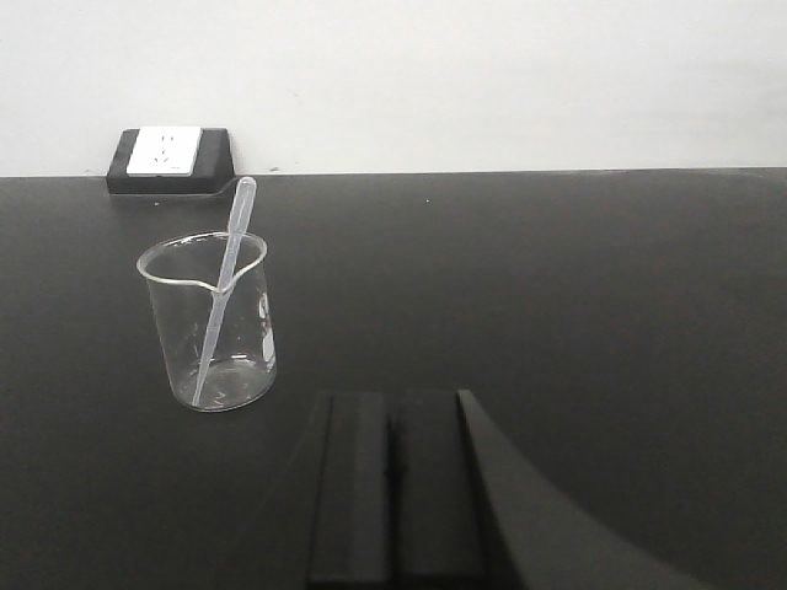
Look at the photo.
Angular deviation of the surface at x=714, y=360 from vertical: 90°
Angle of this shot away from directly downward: 62°
